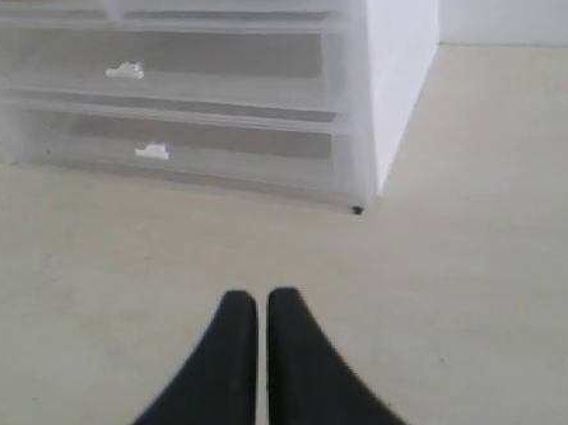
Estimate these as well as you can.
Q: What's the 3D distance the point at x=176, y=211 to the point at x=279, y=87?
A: The point at x=279, y=87 lies at a distance from the point at x=176, y=211 of about 0.134 m.
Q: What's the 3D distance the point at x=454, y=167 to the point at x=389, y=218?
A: The point at x=389, y=218 lies at a distance from the point at x=454, y=167 of about 0.072 m.
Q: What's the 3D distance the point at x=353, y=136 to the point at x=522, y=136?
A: The point at x=522, y=136 lies at a distance from the point at x=353, y=136 of about 0.155 m.
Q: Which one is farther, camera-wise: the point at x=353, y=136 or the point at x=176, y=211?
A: Out of the point at x=353, y=136 and the point at x=176, y=211, the one further from the camera is the point at x=176, y=211.
